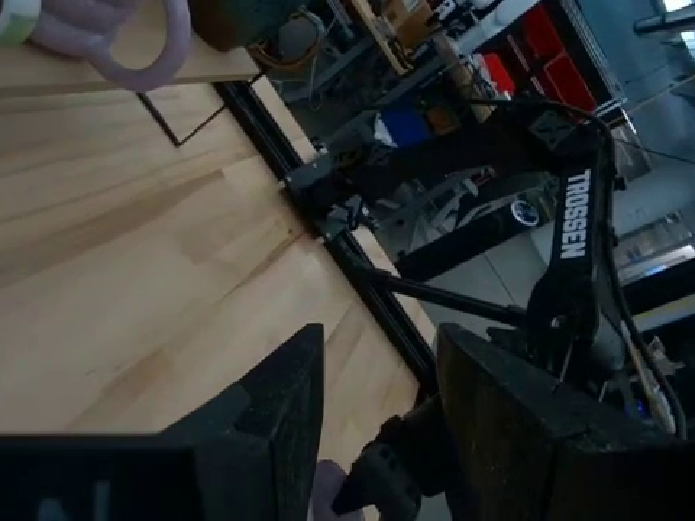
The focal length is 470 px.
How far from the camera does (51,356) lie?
14.21 inches

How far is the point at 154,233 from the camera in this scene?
1.638 ft

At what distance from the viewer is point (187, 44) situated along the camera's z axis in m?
0.294

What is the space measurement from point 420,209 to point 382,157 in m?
2.466

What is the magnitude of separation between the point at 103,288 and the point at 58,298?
42mm

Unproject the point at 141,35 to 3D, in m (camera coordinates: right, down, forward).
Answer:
(-0.174, -0.190, 0.393)

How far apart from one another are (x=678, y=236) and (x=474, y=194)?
337.1cm

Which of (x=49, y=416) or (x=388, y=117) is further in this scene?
(x=388, y=117)

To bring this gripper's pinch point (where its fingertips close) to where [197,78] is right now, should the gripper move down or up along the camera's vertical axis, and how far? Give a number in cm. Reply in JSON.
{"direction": "up", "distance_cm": 19.0}

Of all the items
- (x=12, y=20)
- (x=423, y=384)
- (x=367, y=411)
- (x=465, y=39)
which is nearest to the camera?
(x=12, y=20)

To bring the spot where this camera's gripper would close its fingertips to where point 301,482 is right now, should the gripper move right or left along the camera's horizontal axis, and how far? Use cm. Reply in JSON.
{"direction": "left", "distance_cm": 1.7}

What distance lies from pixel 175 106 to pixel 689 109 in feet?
18.141

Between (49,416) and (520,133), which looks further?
(520,133)

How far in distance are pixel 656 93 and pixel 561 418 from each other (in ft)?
18.507

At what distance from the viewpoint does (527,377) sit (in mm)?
76

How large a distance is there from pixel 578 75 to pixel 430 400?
156.38 inches

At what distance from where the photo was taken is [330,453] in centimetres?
56.2

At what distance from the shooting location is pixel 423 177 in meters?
0.628

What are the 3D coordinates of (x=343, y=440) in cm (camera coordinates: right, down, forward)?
(-0.5, 22.9, 59.3)

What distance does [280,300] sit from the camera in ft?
2.032

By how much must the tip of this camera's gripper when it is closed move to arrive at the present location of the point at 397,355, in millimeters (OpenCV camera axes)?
(76, 143, 696)

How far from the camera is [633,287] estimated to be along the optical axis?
2.107ft

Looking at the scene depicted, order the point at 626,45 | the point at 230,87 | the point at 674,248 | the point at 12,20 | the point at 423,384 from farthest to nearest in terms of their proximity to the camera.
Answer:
1. the point at 674,248
2. the point at 626,45
3. the point at 423,384
4. the point at 230,87
5. the point at 12,20

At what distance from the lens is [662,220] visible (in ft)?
16.438

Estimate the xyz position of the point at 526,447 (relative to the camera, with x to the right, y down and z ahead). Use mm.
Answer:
(25, 26, 65)

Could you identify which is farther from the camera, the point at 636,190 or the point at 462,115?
the point at 636,190

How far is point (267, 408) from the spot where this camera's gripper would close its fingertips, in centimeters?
4.9
